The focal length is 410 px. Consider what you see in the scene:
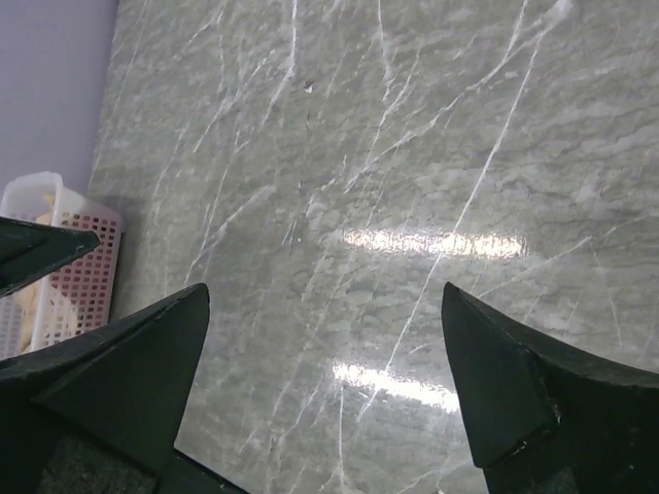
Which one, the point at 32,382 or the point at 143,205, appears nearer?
the point at 32,382

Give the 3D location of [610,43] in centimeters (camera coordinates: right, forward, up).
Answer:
(18.0, 26.5, 13.3)

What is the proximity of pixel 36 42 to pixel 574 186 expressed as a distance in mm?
855

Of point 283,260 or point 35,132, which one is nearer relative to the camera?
point 283,260

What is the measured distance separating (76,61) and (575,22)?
815 mm

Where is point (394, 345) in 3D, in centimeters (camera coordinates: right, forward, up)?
(4.6, 32.6, -8.1)

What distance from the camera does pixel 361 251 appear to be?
35.7cm

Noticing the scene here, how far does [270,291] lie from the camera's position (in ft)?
1.36

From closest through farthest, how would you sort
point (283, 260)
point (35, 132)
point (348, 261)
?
point (348, 261)
point (283, 260)
point (35, 132)

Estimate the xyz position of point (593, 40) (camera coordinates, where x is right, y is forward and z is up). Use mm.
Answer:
(173, 271, 138)

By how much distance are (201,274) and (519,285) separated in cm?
35.6

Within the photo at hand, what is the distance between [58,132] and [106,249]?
0.990 feet

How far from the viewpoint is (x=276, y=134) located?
44.2 centimetres

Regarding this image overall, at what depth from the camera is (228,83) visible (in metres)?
0.51

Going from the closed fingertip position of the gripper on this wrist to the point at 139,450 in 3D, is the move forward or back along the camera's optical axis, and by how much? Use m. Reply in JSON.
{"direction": "back", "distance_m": 0.051}

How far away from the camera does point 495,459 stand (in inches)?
3.82

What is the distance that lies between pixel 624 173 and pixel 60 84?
859mm

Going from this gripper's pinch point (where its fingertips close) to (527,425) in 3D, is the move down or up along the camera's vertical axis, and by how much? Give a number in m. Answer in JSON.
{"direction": "down", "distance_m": 0.018}

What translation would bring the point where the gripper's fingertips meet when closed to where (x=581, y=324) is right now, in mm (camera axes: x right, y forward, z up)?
(159, 104, -32)

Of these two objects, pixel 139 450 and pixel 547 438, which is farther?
pixel 139 450

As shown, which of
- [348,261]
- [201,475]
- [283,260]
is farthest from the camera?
[201,475]

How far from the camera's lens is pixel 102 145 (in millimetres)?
699

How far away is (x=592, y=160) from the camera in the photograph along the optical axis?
26.2 cm

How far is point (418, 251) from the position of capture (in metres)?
0.33

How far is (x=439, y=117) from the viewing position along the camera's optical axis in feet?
1.08

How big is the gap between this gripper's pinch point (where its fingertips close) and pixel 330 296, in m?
0.22

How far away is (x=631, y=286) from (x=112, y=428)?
0.27 m
